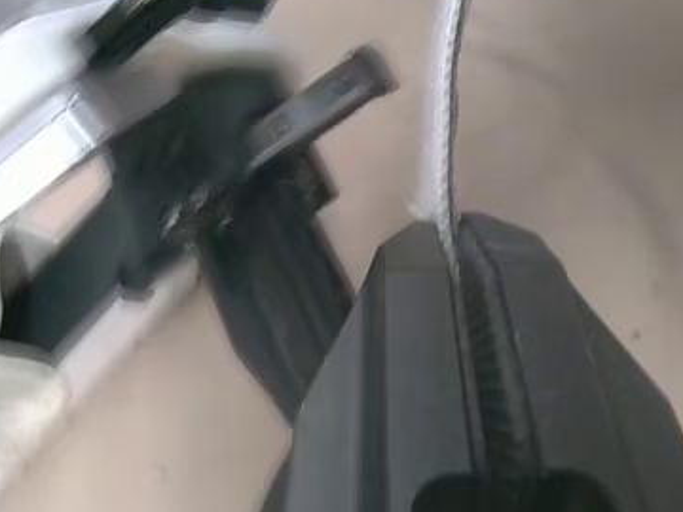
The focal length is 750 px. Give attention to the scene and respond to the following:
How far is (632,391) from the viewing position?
0.065 metres

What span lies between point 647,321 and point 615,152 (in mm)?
62

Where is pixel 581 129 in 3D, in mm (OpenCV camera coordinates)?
(81, -43, 246)

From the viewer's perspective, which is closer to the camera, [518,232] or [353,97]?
[518,232]

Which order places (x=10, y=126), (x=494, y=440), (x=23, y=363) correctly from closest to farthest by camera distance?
(x=494, y=440) < (x=10, y=126) < (x=23, y=363)

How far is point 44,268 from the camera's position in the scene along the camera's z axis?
15.75 inches

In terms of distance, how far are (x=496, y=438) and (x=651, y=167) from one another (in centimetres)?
18.2

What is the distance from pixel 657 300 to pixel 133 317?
9.96 inches

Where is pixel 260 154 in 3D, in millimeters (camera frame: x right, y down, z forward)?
(-19, -24, 178)

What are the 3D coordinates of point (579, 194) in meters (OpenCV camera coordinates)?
(0.076, -0.020, 0.234)

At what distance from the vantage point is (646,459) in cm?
6.0

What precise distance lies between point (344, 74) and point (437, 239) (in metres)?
0.098

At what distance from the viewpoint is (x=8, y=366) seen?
36.6cm

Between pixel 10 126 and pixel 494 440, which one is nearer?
pixel 494 440

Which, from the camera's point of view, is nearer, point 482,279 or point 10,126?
point 482,279

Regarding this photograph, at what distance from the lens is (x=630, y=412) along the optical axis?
0.207 ft

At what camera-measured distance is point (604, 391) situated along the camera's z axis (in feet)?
0.209

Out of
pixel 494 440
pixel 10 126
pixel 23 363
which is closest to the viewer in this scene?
pixel 494 440

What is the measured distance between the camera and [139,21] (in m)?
0.151

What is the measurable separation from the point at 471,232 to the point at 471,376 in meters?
0.024

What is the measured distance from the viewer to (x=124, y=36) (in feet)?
0.496

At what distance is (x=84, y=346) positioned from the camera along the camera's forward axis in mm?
373

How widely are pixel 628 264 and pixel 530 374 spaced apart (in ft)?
0.528
